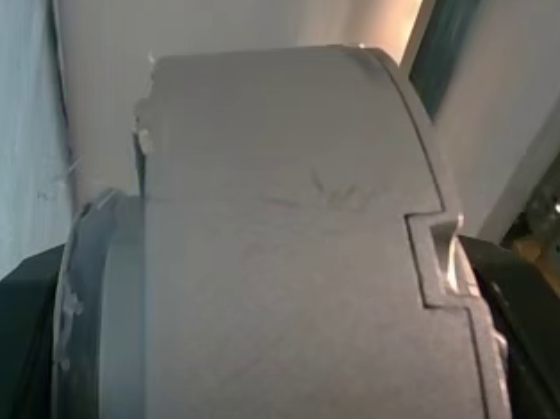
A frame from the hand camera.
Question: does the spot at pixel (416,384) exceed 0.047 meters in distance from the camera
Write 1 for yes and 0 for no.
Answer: 1

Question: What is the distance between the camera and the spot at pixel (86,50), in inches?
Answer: 31.3 inches

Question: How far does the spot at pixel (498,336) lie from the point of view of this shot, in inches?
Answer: 2.9 inches

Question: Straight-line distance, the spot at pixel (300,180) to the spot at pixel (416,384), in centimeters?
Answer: 2.3 centimeters

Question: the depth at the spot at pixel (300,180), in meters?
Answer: 0.074 meters

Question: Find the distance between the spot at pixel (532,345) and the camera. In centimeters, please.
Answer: 7.4 centimeters

